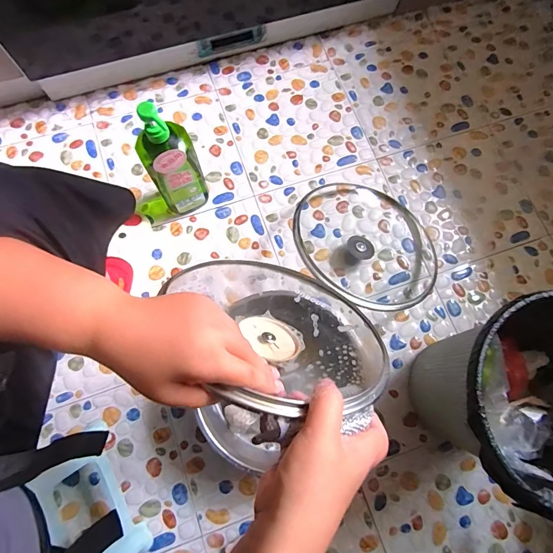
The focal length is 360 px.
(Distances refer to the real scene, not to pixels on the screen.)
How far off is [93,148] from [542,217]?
102.7 cm

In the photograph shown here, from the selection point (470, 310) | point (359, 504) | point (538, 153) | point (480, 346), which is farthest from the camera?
point (538, 153)

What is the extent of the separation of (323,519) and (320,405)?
70 mm

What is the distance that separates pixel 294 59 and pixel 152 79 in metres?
0.355

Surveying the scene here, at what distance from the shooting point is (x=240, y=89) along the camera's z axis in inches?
34.59

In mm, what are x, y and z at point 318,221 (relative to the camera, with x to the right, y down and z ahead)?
(93, -121, 790)

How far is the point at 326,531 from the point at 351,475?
0.037 metres

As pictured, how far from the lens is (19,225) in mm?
309

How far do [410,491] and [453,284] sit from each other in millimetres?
415

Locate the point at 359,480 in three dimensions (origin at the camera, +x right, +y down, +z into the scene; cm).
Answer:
(5.9, 14.5, 25.5)

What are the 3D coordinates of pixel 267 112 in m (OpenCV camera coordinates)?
(-0.021, -0.395, 0.862)

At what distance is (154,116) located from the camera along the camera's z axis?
53.2 cm

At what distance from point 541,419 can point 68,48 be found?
1217 millimetres

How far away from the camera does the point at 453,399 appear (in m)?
0.618

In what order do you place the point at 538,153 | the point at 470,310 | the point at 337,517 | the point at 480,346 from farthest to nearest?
the point at 538,153
the point at 470,310
the point at 480,346
the point at 337,517

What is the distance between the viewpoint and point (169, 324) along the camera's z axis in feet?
0.872

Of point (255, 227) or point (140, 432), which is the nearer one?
point (140, 432)

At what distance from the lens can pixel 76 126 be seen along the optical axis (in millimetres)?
845

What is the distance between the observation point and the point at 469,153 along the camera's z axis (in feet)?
2.761

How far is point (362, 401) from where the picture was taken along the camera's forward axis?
12.23 inches

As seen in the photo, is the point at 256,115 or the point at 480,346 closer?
the point at 480,346

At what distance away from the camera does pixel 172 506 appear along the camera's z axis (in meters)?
0.650

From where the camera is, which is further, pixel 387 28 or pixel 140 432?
pixel 387 28
